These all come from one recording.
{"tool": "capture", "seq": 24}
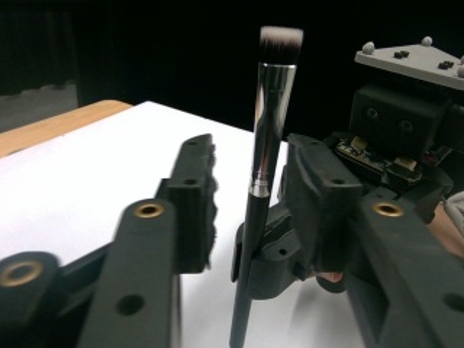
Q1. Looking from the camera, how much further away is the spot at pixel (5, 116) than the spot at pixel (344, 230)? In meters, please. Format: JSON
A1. {"answer_m": 1.81}

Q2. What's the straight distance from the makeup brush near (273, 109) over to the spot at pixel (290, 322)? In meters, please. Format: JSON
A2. {"answer_m": 0.21}

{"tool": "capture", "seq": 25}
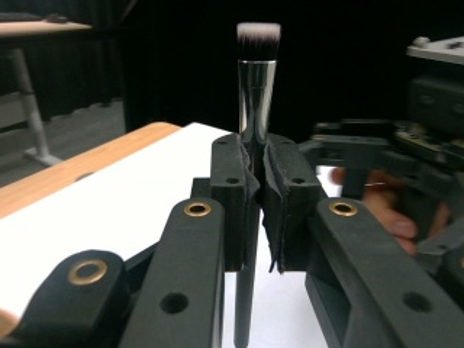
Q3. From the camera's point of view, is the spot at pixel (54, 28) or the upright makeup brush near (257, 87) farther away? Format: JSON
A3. {"answer": "spot at pixel (54, 28)"}

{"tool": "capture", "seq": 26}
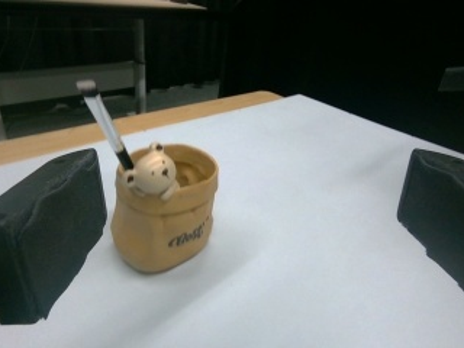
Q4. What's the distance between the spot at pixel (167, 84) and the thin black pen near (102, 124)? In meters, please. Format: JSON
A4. {"answer_m": 2.54}

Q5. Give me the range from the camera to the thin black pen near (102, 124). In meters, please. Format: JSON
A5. {"answer_m": 0.18}

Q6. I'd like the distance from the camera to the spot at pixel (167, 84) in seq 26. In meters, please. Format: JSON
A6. {"answer_m": 2.58}

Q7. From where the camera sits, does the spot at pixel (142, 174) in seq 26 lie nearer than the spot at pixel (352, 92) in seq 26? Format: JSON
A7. {"answer": true}

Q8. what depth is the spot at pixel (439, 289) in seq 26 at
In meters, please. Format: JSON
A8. {"answer_m": 0.27}

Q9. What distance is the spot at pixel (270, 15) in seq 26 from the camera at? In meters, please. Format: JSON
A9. {"answer_m": 1.38}

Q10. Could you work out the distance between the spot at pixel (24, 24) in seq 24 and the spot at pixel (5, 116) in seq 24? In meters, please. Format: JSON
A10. {"answer_m": 0.63}

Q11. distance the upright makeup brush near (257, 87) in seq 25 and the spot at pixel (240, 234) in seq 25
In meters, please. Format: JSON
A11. {"answer_m": 0.05}

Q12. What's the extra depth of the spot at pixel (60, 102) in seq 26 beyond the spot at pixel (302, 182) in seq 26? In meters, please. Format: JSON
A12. {"answer_m": 1.62}

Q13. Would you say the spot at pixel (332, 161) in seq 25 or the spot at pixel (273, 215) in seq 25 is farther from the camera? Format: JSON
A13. {"answer": "spot at pixel (332, 161) in seq 25"}

